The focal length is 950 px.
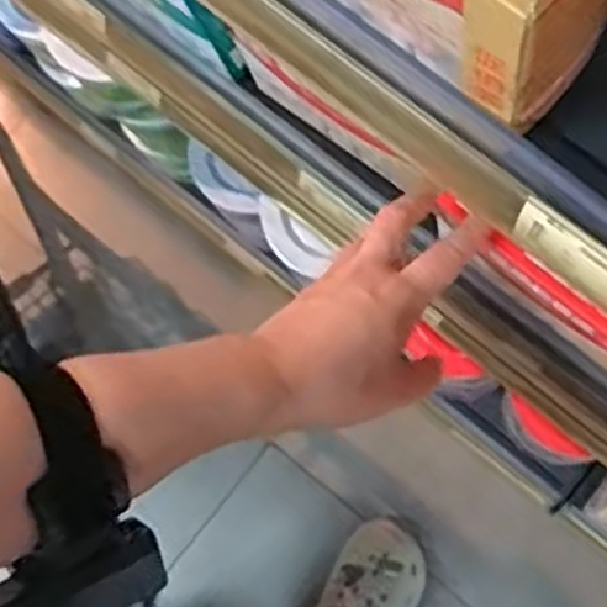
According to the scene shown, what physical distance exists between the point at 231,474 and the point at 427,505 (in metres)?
0.300

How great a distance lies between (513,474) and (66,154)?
0.860 m

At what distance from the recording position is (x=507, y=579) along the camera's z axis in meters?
1.285

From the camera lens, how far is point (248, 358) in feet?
1.385

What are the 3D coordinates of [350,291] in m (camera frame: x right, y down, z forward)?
(0.024, -0.006, 0.463)

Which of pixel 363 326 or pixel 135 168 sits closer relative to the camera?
pixel 363 326

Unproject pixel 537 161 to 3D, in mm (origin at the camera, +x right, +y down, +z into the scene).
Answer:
(85, -52, 337)

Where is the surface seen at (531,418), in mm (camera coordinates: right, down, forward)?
(284, 144, 1156)

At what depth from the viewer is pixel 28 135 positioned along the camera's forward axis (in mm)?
1555

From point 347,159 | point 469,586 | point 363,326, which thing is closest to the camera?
point 363,326

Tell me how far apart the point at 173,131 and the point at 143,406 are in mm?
799

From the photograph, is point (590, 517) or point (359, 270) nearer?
point (359, 270)

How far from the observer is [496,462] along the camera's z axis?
4.114ft

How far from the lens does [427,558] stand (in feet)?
4.388

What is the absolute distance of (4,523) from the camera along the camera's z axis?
14.45 inches

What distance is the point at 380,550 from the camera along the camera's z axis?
1302 millimetres

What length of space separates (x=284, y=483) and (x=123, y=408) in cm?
104.6

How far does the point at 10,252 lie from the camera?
1620 mm

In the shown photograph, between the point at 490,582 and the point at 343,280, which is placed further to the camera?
the point at 490,582

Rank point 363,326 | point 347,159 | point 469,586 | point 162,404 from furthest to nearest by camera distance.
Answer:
point 469,586 → point 347,159 → point 363,326 → point 162,404

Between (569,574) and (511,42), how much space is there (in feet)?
3.604

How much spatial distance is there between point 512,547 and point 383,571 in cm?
18.0

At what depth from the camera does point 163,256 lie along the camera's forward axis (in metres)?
1.532
